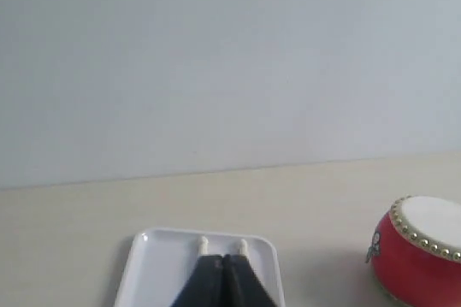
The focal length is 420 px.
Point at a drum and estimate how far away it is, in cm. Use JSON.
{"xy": [432, 251], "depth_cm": 47.4}
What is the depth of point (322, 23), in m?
0.647
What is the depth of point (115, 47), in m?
0.570
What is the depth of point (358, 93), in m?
0.750
